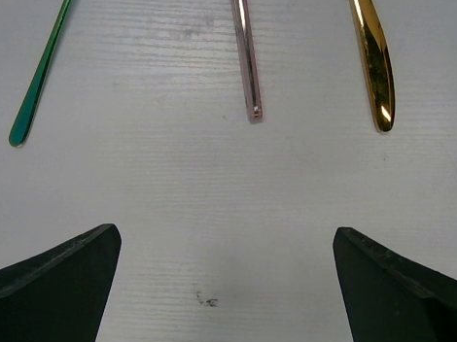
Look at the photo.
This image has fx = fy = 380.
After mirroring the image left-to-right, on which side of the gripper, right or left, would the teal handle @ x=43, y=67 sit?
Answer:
right
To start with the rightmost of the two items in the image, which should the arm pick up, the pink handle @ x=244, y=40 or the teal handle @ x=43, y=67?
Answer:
the pink handle
